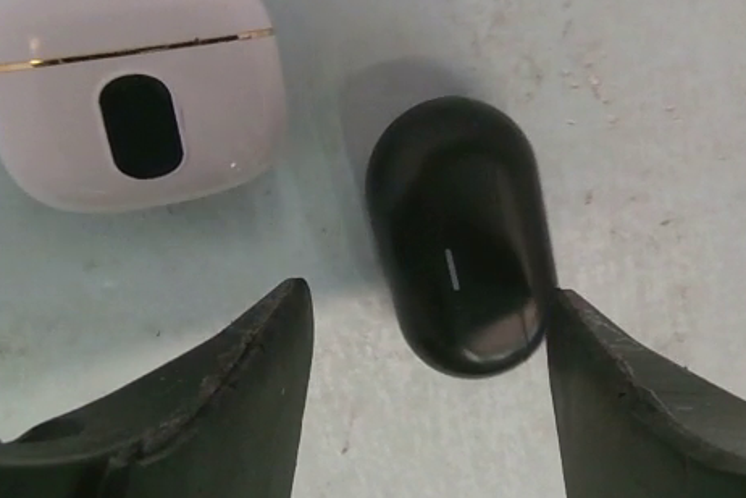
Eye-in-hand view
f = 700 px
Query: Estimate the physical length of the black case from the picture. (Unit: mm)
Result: 64
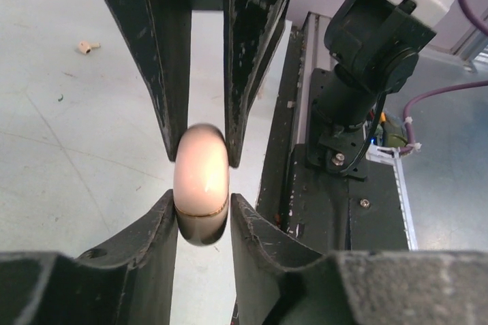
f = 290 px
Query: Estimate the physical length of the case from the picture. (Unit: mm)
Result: 53
